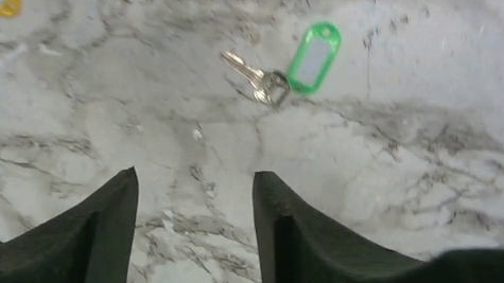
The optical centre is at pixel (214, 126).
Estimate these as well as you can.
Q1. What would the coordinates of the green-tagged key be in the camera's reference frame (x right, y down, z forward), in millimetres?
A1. (63, -40, 275)

